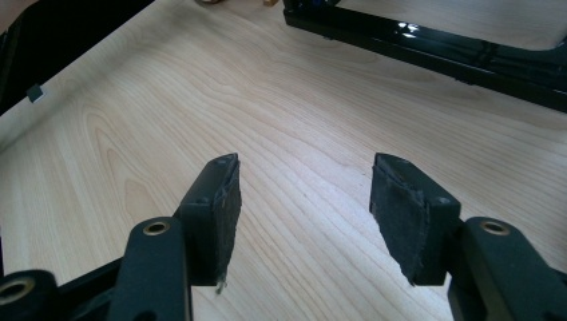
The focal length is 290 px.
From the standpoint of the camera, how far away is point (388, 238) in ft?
0.296

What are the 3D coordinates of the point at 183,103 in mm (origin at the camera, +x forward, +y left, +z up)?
(297, 101, 58)

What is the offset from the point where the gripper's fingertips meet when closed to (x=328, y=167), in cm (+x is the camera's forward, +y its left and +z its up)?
(8.9, -2.3, 0.1)

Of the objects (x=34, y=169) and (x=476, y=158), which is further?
(x=34, y=169)

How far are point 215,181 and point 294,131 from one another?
152mm

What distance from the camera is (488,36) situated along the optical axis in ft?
0.714

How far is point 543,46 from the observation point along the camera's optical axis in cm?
19.8

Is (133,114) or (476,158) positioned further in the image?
(133,114)

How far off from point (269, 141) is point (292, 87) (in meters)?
0.058

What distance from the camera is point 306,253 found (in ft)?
0.572

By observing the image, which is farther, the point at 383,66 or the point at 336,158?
the point at 383,66

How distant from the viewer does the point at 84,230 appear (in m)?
0.245

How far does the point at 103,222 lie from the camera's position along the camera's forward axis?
243mm

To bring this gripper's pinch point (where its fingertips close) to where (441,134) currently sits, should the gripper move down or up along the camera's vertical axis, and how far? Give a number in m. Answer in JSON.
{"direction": "up", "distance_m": 0.023}

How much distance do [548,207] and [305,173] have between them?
0.438 ft

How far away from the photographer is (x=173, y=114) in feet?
0.963

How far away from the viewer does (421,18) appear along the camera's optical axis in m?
0.252

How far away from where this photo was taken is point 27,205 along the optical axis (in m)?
0.291

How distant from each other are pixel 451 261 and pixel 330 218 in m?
0.111

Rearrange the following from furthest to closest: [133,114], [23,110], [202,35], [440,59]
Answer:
[23,110]
[202,35]
[133,114]
[440,59]

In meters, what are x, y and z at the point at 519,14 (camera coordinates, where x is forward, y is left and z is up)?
(0.220, -0.180, 0.111)

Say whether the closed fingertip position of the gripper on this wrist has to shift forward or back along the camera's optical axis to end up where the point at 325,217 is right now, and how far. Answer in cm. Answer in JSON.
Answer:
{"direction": "forward", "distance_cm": 7.0}

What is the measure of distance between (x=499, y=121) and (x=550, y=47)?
0.233ft

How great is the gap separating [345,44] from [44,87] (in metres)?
0.449

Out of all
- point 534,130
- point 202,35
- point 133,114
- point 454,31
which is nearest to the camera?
point 534,130

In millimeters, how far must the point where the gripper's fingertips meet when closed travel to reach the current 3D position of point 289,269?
84

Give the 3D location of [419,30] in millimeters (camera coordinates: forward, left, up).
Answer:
(228, -108, 103)
